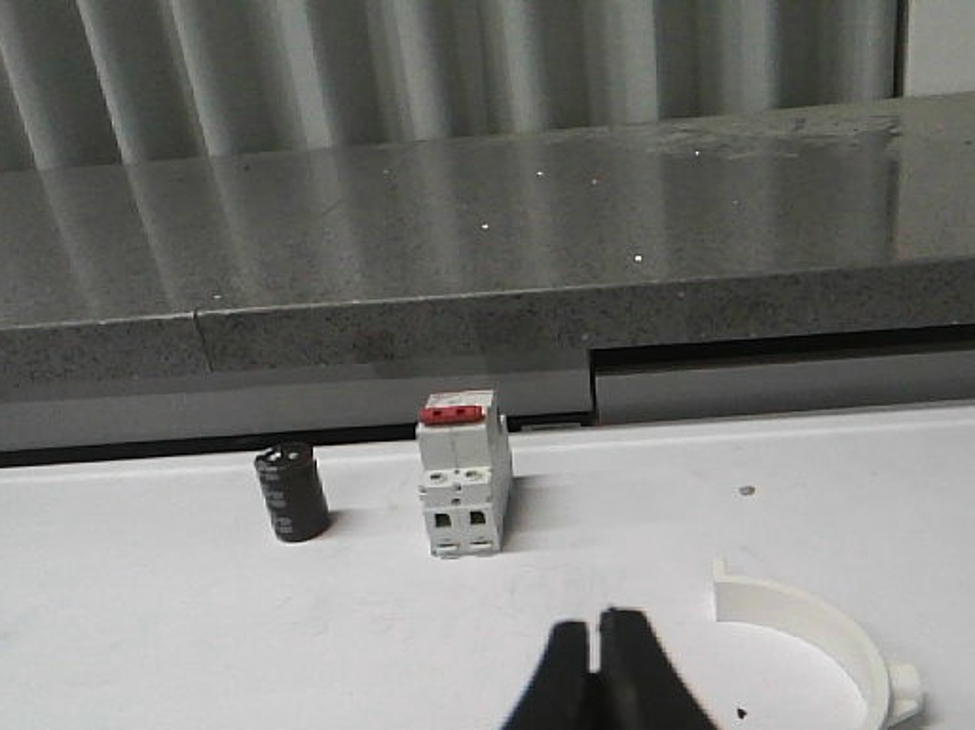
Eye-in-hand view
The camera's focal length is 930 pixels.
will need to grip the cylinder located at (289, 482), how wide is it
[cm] approximately 2.7 centimetres
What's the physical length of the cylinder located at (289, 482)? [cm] approximately 5.3 centimetres
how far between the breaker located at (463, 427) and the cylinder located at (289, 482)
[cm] approximately 10.2 centimetres
